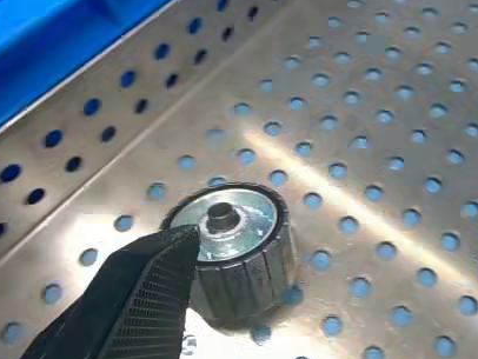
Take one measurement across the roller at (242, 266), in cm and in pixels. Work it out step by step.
Real span ~ 4.7 cm
Endpoints: (214, 187), (260, 316)
Span in the image = sqrt((260 - 214)**2 + (316 - 187)**2) = 137 px
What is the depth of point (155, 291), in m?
0.078
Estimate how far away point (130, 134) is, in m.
0.185
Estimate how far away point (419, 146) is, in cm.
19.5
